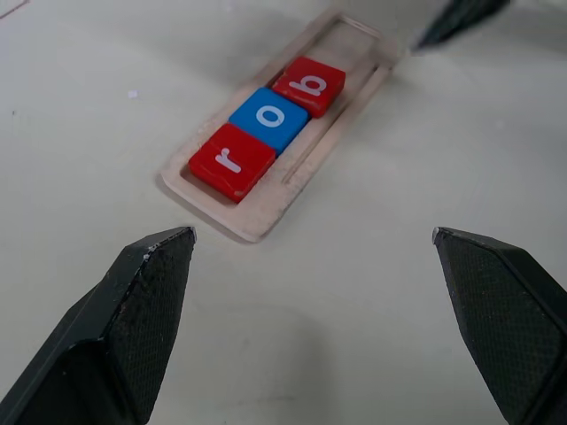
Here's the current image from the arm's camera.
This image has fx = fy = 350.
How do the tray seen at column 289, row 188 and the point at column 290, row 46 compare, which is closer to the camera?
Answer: The tray seen at column 289, row 188.
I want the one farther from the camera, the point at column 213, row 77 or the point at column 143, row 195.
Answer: The point at column 213, row 77.
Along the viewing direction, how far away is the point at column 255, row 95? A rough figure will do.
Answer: 7 inches.
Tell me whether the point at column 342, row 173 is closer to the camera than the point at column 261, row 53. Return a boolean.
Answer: True
